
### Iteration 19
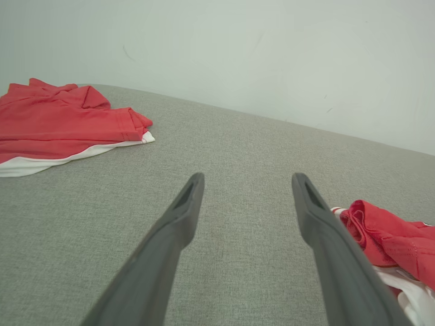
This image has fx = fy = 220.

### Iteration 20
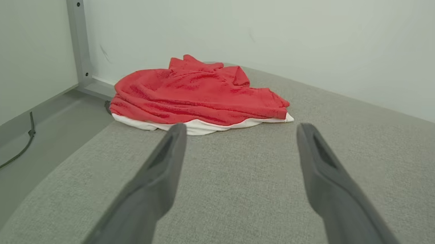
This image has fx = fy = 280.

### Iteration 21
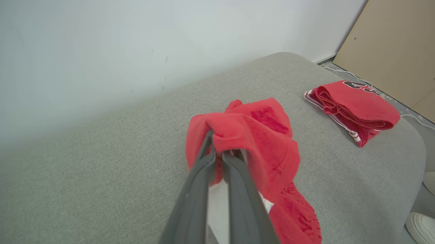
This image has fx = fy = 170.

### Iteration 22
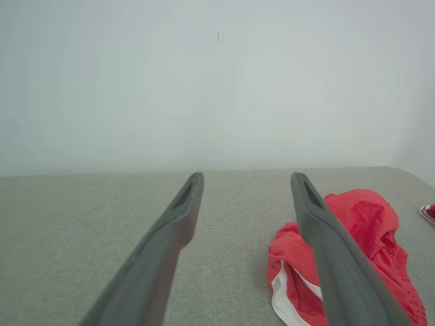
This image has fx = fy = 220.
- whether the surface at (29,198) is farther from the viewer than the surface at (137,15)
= No
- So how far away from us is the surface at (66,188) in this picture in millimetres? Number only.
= 360
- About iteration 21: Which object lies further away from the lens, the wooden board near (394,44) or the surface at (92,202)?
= wooden board near (394,44)
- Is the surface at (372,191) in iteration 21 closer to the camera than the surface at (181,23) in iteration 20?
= Yes
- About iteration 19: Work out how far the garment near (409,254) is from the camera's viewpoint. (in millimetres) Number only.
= 181
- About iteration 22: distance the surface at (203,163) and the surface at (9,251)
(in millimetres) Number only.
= 406
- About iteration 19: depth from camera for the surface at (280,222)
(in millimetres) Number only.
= 248
